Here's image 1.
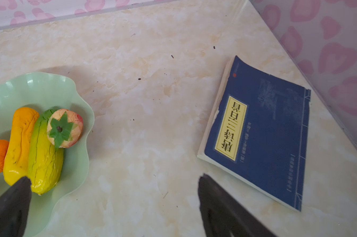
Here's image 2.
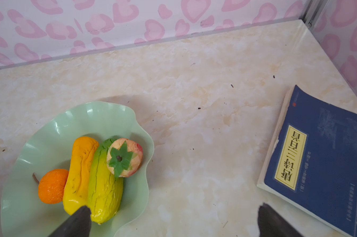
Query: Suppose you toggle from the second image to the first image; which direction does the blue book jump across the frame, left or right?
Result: left
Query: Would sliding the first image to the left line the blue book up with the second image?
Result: no
